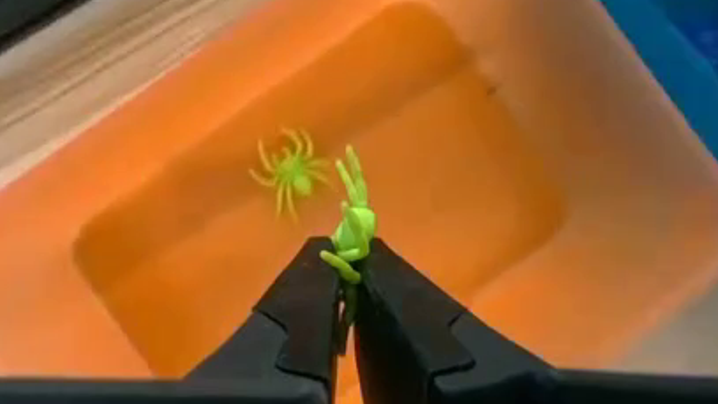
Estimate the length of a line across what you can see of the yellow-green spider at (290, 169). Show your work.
True size ≈ 2.1 cm
Edge pixels: (267, 186), (313, 154)
Apparent size = sqrt((313 - 267)^2 + (186 - 154)^2) = 56 px
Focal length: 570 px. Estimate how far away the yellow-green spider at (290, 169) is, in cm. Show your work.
Depth = focal length * true size / apparent size = 570 * 2.1 / 56 = 21.4 cm
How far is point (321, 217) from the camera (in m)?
0.212
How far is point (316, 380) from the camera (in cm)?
5.8
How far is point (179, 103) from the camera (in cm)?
20.9
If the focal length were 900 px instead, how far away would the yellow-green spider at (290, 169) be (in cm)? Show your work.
Depth = focal length * true size / apparent size = 900 * 2.1 / 56 = 33.8 cm
